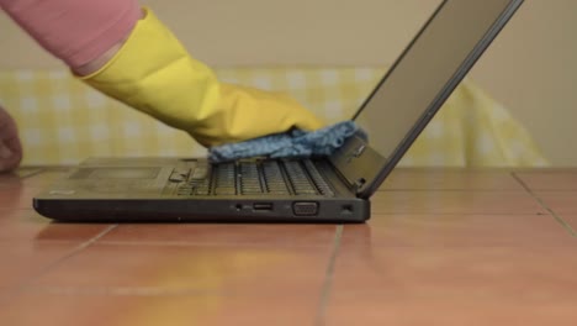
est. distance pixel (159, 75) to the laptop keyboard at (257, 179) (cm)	11.7
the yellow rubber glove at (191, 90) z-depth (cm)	104.3
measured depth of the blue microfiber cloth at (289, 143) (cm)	121.3
